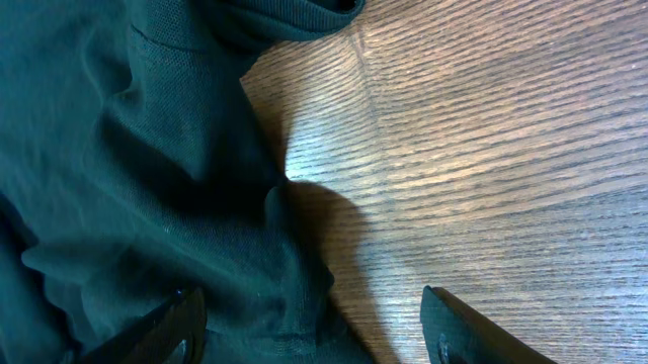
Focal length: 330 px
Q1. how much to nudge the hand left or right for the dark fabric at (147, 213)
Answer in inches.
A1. left by 3 inches

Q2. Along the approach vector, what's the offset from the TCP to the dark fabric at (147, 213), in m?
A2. 0.05 metres

